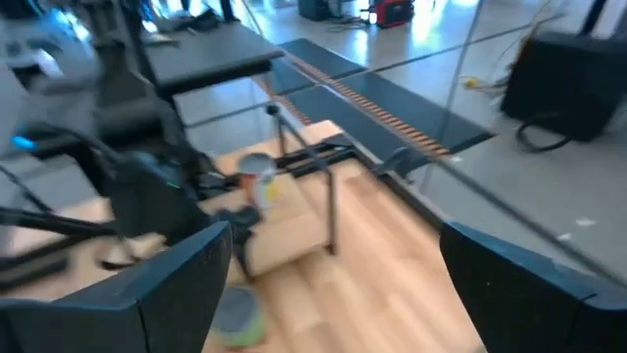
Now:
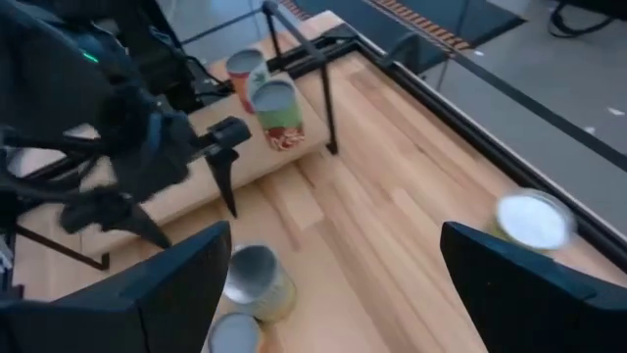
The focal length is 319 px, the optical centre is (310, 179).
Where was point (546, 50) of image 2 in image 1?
[516, 161]
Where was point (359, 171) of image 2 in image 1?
[356, 273]
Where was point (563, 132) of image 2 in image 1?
[542, 238]
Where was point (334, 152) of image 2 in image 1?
[333, 253]
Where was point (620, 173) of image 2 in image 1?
hidden
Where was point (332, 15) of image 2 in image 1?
[331, 124]
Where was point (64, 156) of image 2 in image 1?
[59, 238]
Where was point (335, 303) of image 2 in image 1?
out of view
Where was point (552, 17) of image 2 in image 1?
[517, 134]
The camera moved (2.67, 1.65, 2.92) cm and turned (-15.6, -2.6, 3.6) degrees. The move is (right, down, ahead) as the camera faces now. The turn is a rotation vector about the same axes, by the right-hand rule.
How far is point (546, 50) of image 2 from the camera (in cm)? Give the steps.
Match in image 1: (516, 161)
Lens distortion: small
Without the rotation = (516, 161) rotated by (15.6, 2.6, -3.6) degrees = (546, 53)
Parallax in y = 53 - 50 = 3 px, too small to triangulate
Depth by eye ~ 174.1 cm
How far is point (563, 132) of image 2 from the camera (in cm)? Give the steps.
Match in image 1: (542, 238)
Lens distortion: small
Without the rotation = (542, 238) rotated by (15.6, 2.6, -3.6) degrees = (564, 135)
Parallax in y = 135 - 132 = 3 px, too small to triangulate
Depth by eye ~ 141.8 cm
